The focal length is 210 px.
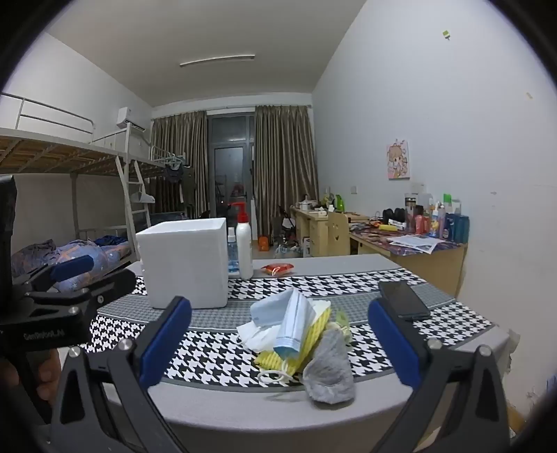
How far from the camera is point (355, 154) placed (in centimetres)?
222.9

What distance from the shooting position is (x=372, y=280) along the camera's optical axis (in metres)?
0.52

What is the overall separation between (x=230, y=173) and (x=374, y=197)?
298.0 cm

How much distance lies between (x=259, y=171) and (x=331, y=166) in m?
1.41

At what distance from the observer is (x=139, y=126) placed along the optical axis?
9.683ft

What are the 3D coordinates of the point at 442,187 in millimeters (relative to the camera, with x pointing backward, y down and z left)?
(-1010, -310, -1009)

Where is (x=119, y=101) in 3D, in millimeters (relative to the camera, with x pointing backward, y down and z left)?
(-2273, -2305, 2691)

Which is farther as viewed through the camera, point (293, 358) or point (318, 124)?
point (318, 124)

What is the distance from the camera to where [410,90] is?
106.7cm

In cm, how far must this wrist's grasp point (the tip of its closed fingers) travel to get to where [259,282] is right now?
41.5

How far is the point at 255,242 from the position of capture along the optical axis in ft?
13.68

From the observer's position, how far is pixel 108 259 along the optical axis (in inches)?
54.29

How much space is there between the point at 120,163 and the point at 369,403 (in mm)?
2546

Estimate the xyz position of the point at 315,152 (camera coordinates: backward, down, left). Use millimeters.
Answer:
(-3910, -1658, -705)

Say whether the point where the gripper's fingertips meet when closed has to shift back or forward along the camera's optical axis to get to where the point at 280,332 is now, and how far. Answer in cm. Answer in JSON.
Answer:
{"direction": "forward", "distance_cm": 9.7}

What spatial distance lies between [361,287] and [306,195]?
11.386 ft

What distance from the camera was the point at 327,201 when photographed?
3054 millimetres

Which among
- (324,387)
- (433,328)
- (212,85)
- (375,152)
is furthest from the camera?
(212,85)

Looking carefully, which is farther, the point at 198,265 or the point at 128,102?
the point at 128,102

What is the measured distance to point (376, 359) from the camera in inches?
9.48

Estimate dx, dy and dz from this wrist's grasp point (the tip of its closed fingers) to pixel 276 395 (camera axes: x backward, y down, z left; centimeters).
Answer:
(-6.8, 14.5, 0.4)

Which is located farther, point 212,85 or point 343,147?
point 212,85

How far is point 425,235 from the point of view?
1.04 meters

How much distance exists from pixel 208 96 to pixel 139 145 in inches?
67.15

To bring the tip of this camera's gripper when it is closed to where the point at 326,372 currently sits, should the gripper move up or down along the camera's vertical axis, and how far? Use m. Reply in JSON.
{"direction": "down", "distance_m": 0.112}

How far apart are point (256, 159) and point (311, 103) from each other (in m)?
1.68

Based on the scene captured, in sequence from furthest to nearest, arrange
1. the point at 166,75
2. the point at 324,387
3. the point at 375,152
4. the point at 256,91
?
the point at 256,91 → the point at 166,75 → the point at 375,152 → the point at 324,387
